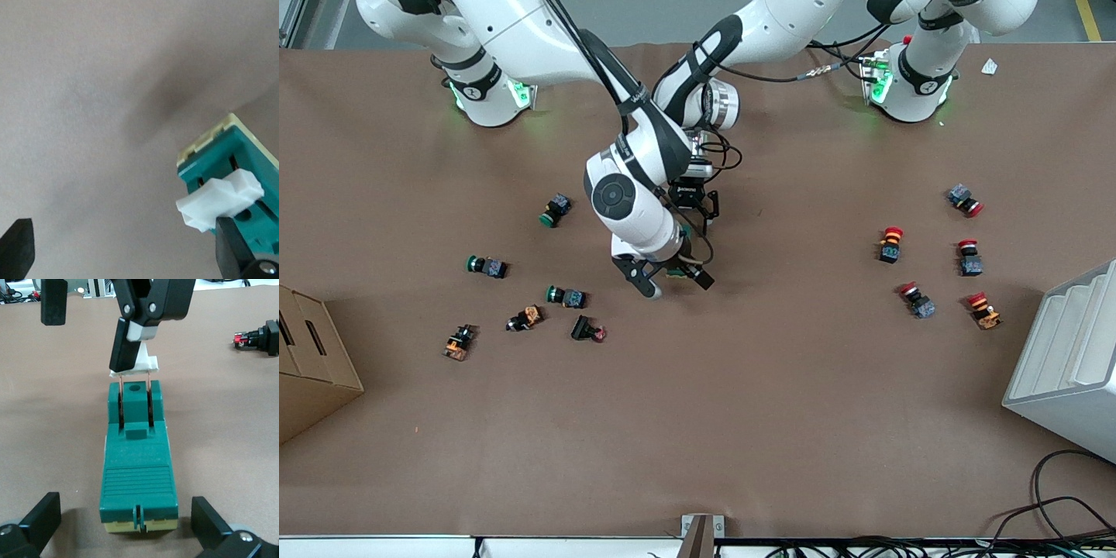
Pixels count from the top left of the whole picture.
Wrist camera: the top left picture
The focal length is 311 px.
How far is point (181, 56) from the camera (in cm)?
17.7
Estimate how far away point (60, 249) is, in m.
0.250
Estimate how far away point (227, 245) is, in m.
0.125
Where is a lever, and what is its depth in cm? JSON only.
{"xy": [220, 200], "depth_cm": 14.3}
